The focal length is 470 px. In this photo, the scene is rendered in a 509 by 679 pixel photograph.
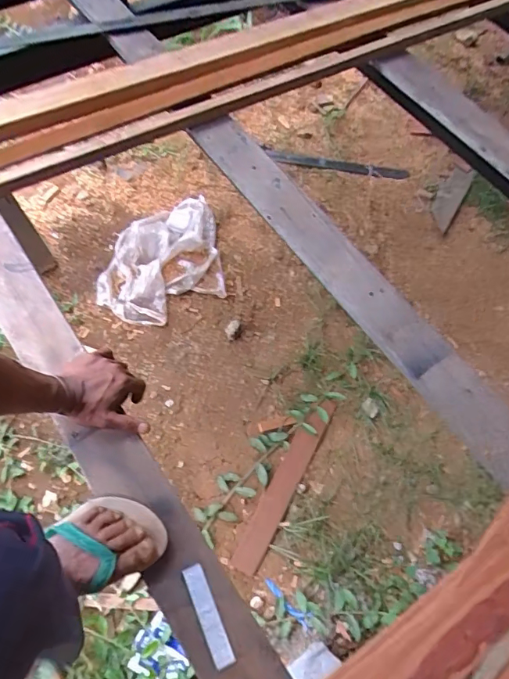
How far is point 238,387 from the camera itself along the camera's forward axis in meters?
1.619

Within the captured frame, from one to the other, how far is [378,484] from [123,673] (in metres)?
0.886

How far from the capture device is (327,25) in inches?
43.69

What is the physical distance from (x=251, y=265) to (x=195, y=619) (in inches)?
54.83

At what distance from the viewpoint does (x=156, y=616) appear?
131.9cm

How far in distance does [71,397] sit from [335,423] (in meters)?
1.085

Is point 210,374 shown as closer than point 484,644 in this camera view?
No

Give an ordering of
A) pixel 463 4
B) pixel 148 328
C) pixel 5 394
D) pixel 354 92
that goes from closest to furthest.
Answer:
1. pixel 5 394
2. pixel 463 4
3. pixel 148 328
4. pixel 354 92

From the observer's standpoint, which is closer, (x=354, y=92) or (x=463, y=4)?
(x=463, y=4)

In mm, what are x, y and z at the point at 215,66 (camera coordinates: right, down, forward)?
(-88, -616, 1069)

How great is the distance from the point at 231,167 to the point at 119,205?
3.848 feet

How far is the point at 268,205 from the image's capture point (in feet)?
2.905

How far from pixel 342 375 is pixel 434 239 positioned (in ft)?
2.131

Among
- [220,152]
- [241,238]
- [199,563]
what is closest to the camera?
[199,563]

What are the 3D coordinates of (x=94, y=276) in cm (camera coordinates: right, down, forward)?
(-58.7, -23.2, 174.7)

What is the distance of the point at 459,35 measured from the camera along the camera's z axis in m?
2.128

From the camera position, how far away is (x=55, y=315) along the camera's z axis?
0.763 meters

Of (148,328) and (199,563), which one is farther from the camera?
(148,328)

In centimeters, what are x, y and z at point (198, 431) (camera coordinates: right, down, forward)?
(-18.0, 29.9, 154.5)

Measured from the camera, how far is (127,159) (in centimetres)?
202.6

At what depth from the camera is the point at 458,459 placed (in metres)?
1.514

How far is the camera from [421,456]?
60.18 inches

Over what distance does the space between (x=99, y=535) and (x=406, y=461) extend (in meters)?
1.168
